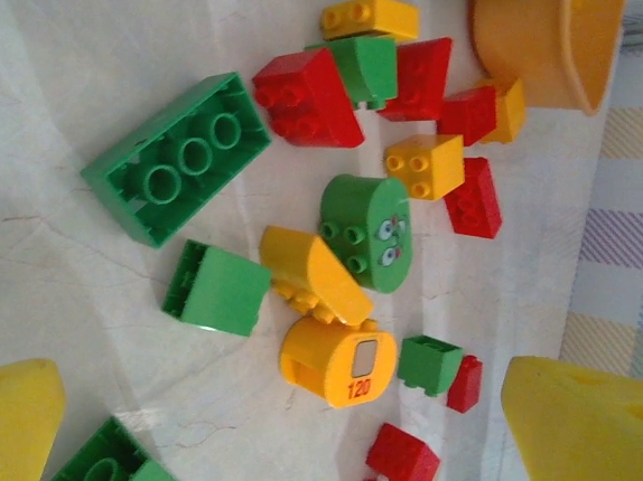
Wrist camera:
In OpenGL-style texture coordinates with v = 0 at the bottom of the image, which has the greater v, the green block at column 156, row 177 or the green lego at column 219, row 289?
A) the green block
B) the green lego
A)

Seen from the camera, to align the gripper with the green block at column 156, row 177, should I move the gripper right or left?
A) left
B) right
A)

